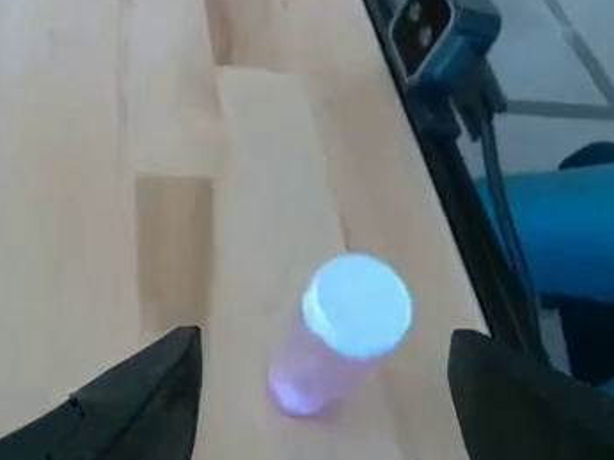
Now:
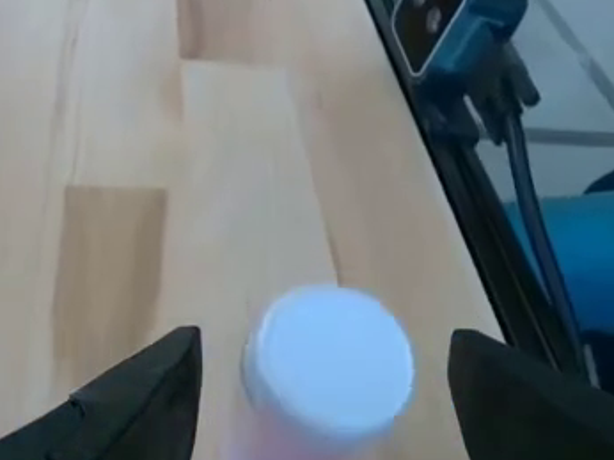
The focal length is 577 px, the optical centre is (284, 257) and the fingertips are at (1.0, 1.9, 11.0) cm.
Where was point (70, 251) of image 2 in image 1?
[144, 229]
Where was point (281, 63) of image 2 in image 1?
[297, 67]
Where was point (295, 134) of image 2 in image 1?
[311, 130]
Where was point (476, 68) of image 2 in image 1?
[458, 79]
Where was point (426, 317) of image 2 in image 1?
[417, 278]
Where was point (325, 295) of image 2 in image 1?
[356, 264]
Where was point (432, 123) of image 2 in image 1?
[422, 121]
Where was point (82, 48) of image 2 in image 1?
[133, 54]
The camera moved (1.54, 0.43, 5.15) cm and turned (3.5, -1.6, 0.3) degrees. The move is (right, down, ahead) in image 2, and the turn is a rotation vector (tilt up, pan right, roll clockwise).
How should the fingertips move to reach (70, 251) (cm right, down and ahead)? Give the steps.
In image 1: (144, 229)
Lens distortion: small
Without the rotation = (144, 229) rotated by (-3.5, 1.6, -0.3) degrees = (161, 265)
Shift in x = 161 - 70 = 91 px
Pixels from centre = 161 - 284 = -123 px
Depth = (focal length · move right - pixels from centre · move ahead) / shift = (577 · 1.54 - (-123) · 5.15) / 91 = (888.58 - (-633.45)) / 91 = 1522.03 / 91 = 16.7 cm
Right of the camera = (x - centre x) · depth / focal length = (70 - 284) · 16.7 / 577 = -6.2 cm
Down from the camera = (y - centre y) · depth / focal length = (251 - 257) · 16.7 / 577 = -0.2 cm
Offset = (right, down, depth) - fingertips = (-6.2, -0.2, 16.7) - (1.0, 1.9, 11.0) = (-7.2, -2.1, 5.7) cm
Between the fingers? no
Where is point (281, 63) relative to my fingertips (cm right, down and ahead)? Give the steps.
In image 1: (297, 67)
Lens distortion: small
Without the rotation = (297, 67) rotated by (-3.5, 1.6, -0.3) degrees = (312, 105)
Shift in y = 105 - 63 = 42 px
Pixels from centre = 105 - 257 = -152 px
Depth = (focal length · move down - pixels from centre · move ahead) / shift = (577 · 0.43 - (-152) · 5.15) / 42 = (248.11 - (-782.8)) / 42 = 1030.91 / 42 = 24.5 cm
Right of the camera = (x - centre x) · depth / focal length = (281 - 284) · 24.5 / 577 = -0.1 cm
Down from the camera = (y - centre y) · depth / focal length = (63 - 257) · 24.5 / 577 = -8.2 cm
Offset = (right, down, depth) - fingertips = (-0.1, -8.2, 24.5) - (1.0, 1.9, 11.0) = (-1.1, -10.1, 13.5) cm
Between the fingers? no
